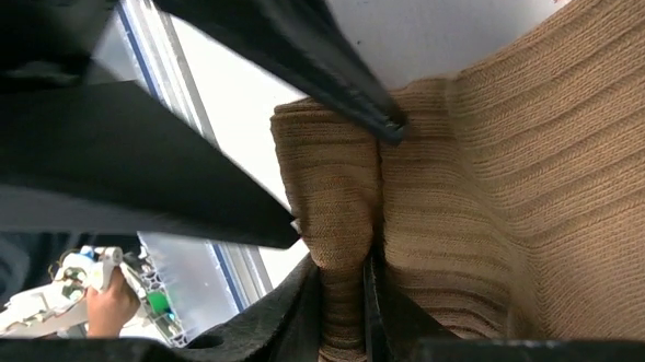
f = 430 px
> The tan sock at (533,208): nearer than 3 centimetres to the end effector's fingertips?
No.
